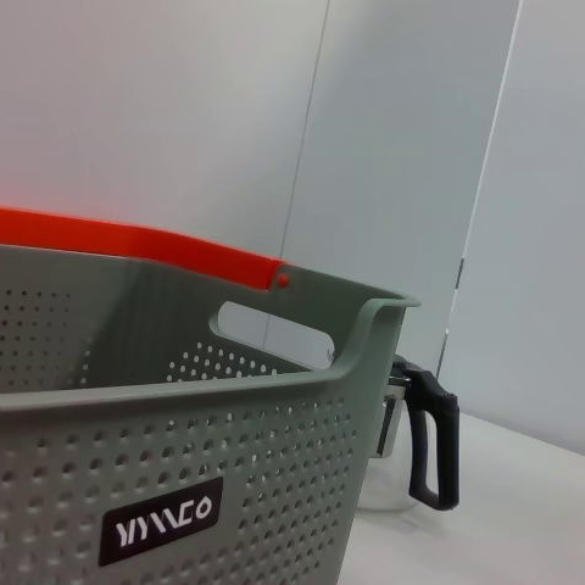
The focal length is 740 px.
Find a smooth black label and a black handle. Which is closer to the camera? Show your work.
Smooth black label: pixel (140, 527), depth ≈ 28.1 cm
Black handle: pixel (424, 395), depth ≈ 59.1 cm
Comparison: 28.1 < 59.1
Closer: smooth black label
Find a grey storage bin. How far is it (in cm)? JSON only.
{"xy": [113, 408], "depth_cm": 25.8}
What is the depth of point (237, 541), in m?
0.33
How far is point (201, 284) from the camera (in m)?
0.54
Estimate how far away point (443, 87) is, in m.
0.86
